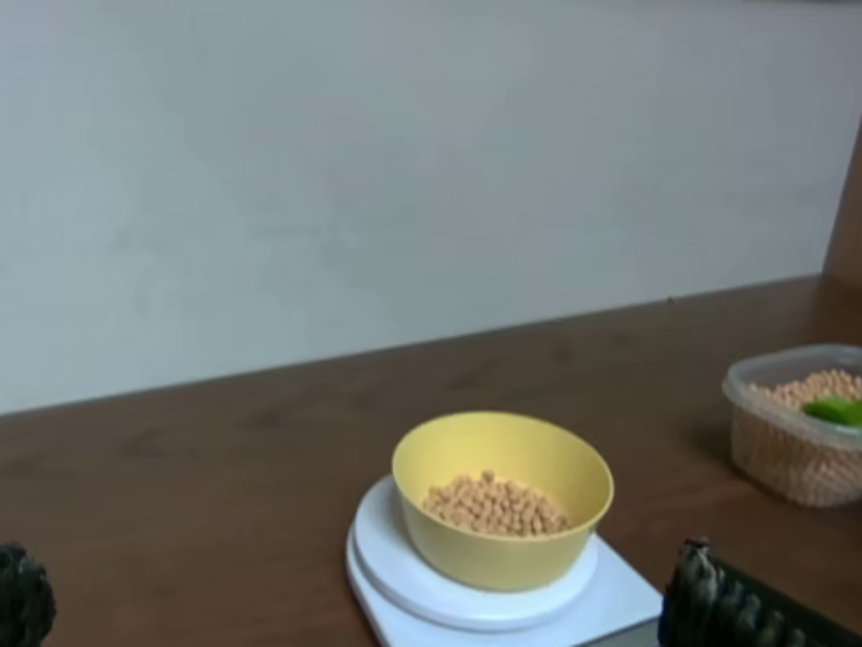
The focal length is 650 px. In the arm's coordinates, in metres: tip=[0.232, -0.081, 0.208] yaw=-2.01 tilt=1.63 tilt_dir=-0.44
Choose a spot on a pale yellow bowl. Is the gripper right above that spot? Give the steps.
Pale yellow bowl: at (520, 447)
Going straight down, the gripper lands: below the image
Error right in the image ≈ 0.094 m
Error up in the image ≈ 0.274 m
Image right, in the arm's axes = (cos(yaw), sin(yaw)) = (cos(-2.01), sin(-2.01)) = (-0.425, -0.905)
Image up, in the arm's axes = (-sin(yaw), cos(yaw)) = (0.905, -0.425)
Move = error right × image right + error up × image up = 0.094 × (-0.425, -0.905) + 0.274 × (0.905, -0.425) = (0.208, -0.202) m
New position = tip + move = (0.232, -0.081) + (0.208, -0.202) = (0.440, -0.283) m
Length of the move = √(0.208² + (-0.202)²) = 0.290 m
Lined up (within 0.02 m)? 0.290 ≥ 0.02, so no
